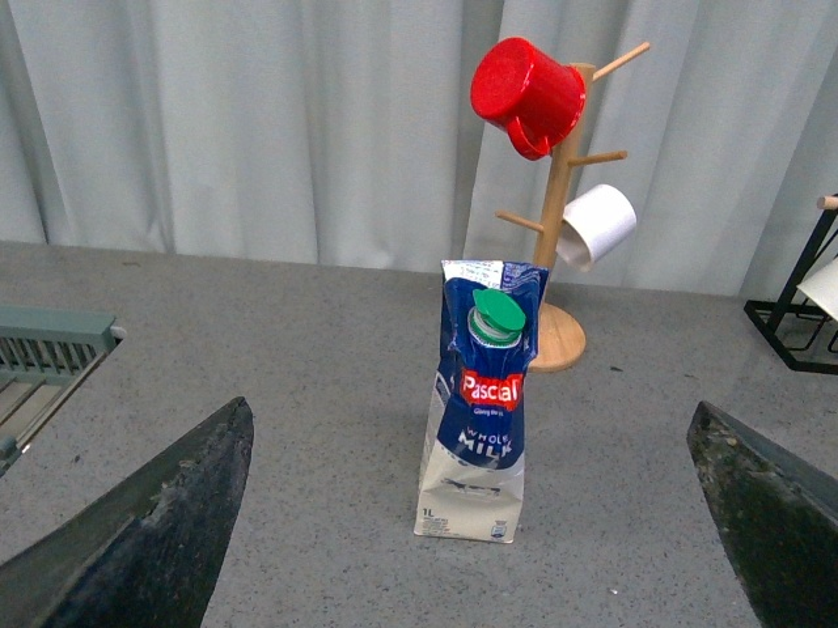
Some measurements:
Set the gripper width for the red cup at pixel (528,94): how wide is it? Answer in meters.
Around 0.093 meters, I'd say.
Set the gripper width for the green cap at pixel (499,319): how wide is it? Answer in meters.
Around 0.030 meters, I'd say.
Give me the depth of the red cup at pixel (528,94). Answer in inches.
Roughly 15.8 inches.
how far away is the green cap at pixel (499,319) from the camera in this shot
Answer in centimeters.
Its depth is about 28.8 centimeters.
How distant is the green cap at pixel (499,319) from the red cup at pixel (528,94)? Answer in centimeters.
The distance is about 21.0 centimeters.
